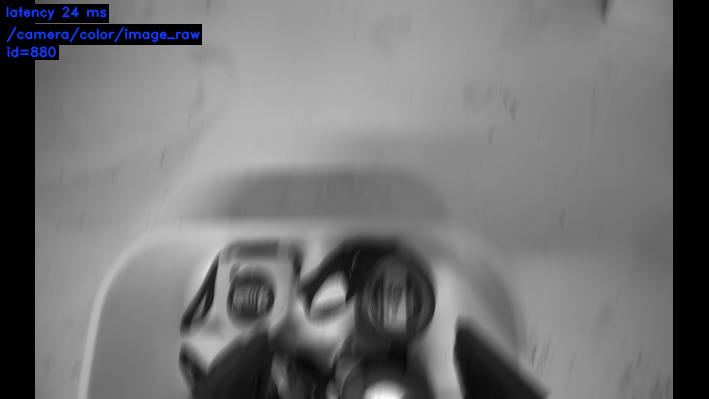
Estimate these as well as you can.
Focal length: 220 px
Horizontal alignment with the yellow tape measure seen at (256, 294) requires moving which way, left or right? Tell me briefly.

Should be left.

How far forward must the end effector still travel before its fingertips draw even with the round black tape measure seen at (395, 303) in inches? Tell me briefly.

Approximately 1.8 inches.

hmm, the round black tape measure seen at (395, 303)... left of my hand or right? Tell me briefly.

Right, I think.

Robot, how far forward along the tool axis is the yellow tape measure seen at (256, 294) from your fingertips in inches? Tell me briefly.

2.2 inches or so.

